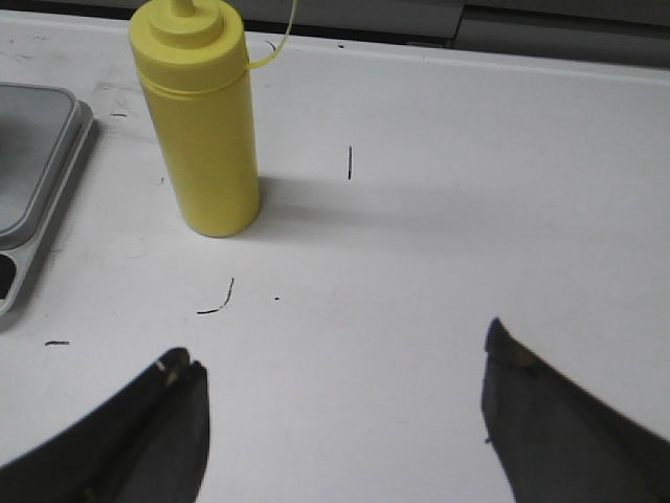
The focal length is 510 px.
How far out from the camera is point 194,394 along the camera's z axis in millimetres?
106

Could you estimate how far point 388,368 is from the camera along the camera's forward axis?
0.356m

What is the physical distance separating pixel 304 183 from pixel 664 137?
13.95 inches

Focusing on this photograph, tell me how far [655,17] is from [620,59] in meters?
0.060

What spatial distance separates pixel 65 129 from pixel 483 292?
13.53 inches

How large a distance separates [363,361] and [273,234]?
0.402ft

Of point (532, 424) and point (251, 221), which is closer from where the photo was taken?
point (532, 424)

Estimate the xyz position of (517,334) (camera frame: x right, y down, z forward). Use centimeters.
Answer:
(13.5, 6.9, 37.7)

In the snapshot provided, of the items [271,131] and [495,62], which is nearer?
[271,131]

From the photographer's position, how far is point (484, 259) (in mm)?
411

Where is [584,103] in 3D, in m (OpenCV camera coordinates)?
(0.253, -0.136, 0.520)

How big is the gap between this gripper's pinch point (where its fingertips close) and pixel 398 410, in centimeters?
24.2

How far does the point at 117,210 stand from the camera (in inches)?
16.03

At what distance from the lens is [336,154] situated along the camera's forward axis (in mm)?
458

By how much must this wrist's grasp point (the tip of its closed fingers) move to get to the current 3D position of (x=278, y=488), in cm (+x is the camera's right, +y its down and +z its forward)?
(-3.5, 11.7, 19.4)

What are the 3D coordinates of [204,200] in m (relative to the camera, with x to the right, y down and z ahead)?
(-0.089, -0.027, 0.362)

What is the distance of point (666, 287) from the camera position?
0.409 metres

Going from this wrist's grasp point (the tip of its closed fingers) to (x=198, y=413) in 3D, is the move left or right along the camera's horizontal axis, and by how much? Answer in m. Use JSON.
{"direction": "left", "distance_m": 0.031}

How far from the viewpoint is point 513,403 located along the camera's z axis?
0.320ft

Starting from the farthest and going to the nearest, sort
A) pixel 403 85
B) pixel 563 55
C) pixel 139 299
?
pixel 563 55 > pixel 403 85 > pixel 139 299

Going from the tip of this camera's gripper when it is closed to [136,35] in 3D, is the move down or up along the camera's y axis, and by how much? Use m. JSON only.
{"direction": "up", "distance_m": 0.140}

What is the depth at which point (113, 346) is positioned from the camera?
34.9 cm

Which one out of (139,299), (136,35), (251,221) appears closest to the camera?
(136,35)

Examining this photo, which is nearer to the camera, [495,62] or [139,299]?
[139,299]

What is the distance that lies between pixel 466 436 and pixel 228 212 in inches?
8.80

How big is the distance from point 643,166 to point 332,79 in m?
0.302

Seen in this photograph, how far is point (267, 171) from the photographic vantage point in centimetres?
44.1
